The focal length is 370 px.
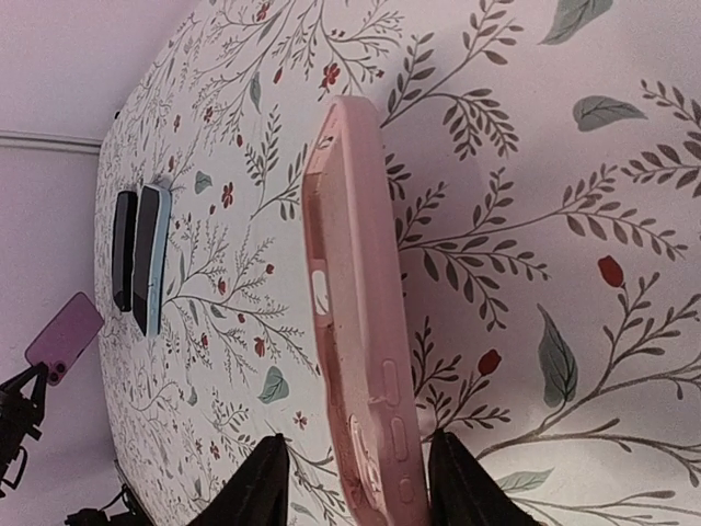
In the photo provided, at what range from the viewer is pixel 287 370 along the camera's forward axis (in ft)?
0.628

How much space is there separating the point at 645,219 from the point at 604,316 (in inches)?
1.21

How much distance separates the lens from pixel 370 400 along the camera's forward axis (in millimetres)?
79

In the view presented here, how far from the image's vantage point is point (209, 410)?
261 mm

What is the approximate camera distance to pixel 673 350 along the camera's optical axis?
7.7 cm

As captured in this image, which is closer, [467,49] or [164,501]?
[467,49]

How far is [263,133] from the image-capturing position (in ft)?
0.680

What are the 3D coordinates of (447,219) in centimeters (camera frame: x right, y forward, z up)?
(3.4, 12.8, 1.5)

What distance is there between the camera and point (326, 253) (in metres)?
0.152

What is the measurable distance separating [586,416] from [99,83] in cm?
69.1

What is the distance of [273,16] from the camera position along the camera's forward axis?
207mm

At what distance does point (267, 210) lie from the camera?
0.202 meters

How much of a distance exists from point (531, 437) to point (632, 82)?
0.387 feet

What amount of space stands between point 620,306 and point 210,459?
1.008 feet

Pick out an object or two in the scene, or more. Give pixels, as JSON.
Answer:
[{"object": "pink case", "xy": [356, 317]}]

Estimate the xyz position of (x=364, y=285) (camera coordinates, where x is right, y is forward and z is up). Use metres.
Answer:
(0.003, 0.083, -0.005)

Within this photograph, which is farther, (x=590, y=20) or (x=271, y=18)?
(x=271, y=18)

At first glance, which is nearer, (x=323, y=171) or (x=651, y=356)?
(x=651, y=356)
